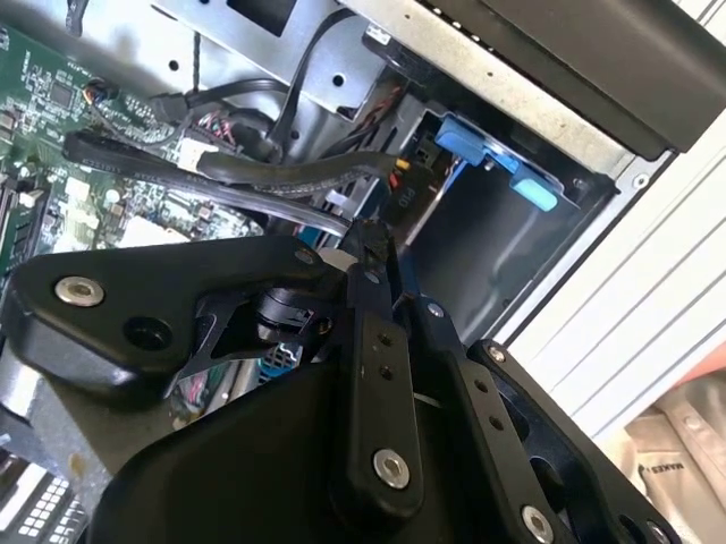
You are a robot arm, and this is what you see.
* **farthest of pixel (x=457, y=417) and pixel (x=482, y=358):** Pixel (x=482, y=358)
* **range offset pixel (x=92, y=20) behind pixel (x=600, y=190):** 10.6 cm
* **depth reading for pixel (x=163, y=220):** 30.1 cm
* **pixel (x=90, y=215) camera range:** 29.8 cm
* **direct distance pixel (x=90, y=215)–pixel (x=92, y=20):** 11.8 cm
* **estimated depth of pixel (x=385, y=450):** 6.6 cm
